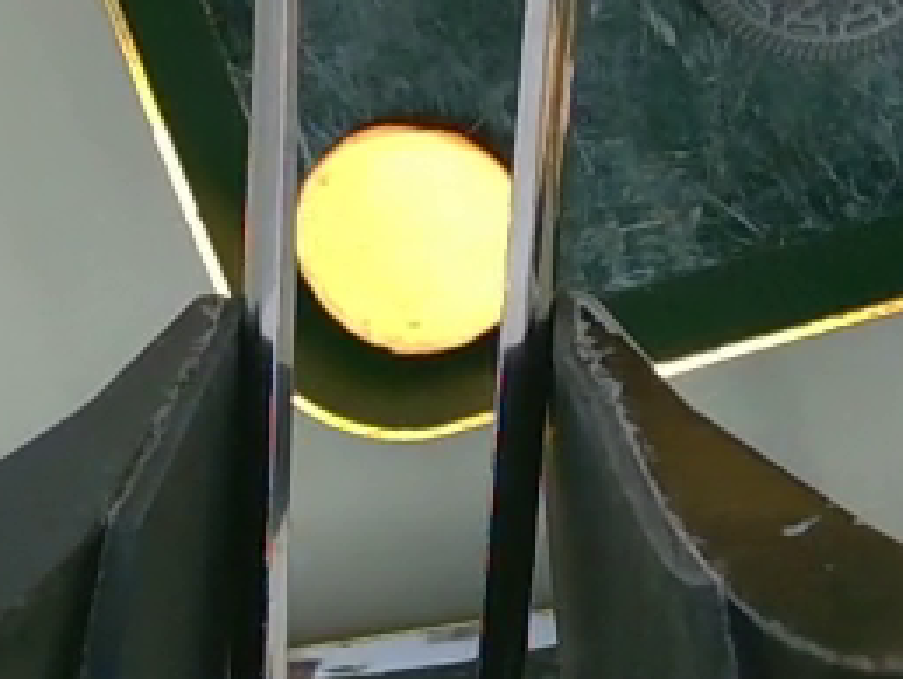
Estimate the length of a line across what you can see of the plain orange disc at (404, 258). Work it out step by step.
Real span ≈ 4.3 cm
Endpoints: (404, 124), (404, 355)
Span in the image = 355 - 124 = 231 px
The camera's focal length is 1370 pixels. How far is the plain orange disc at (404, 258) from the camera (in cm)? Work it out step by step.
Depth = focal length · real span / span in the image = 1370 · 4.3 / 231 = 25.5 cm
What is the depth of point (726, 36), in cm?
23.8
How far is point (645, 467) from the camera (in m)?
0.095
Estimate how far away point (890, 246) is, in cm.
23.3
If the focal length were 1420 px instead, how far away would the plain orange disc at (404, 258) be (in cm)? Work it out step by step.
Depth = focal length · real span / span in the image = 1420 · 4.3 / 231 = 26.4 cm
